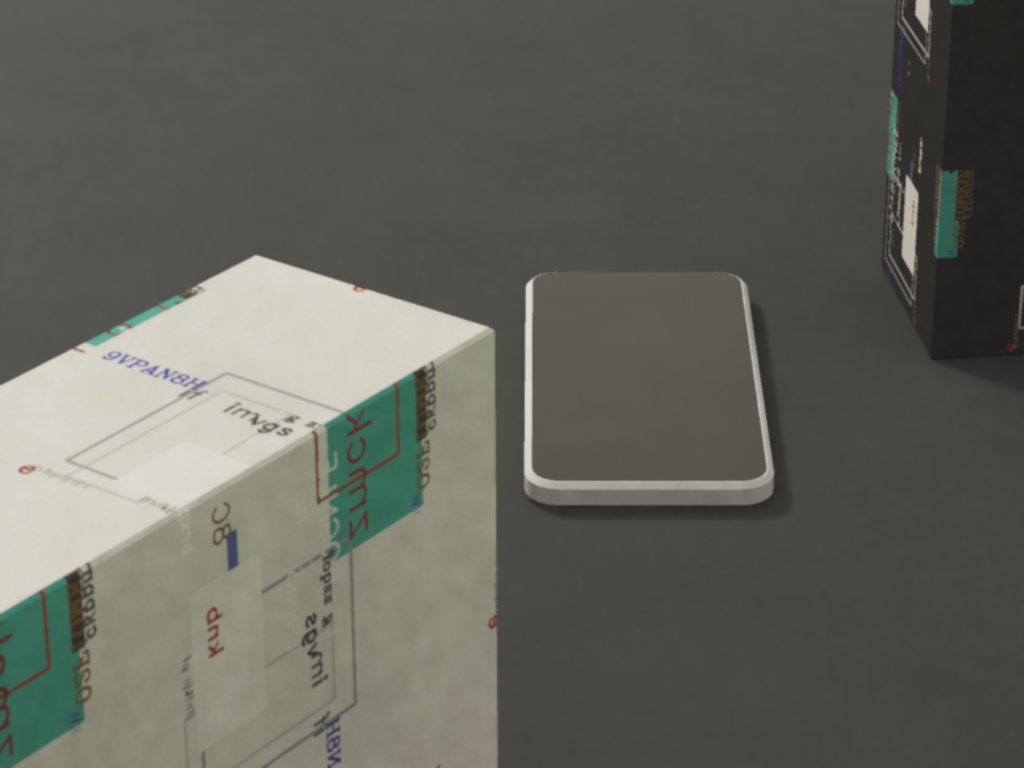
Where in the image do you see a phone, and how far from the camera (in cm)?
(643, 392), 91.5 cm

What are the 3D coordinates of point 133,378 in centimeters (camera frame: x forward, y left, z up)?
(58.5, 7.1, 0.1)

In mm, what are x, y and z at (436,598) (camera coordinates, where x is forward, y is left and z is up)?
(613, 15, -42)

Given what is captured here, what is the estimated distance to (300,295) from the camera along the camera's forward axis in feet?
2.027

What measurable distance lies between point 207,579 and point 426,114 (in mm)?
603

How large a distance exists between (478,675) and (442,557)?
0.035 m

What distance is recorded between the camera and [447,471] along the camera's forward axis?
1.982 ft

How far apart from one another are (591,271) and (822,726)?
10.91 inches

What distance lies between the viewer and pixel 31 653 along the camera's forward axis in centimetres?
51.5

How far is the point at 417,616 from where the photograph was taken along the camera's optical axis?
0.609m

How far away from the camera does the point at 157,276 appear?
1.010 metres

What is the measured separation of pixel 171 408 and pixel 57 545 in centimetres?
5.3

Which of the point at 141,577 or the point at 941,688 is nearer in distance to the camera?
the point at 141,577

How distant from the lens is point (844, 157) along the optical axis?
1.099m

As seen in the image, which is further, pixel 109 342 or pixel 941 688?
pixel 941 688

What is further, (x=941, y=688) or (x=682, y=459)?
(x=682, y=459)

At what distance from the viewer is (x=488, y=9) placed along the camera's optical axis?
4.066ft

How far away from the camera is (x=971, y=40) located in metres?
0.907
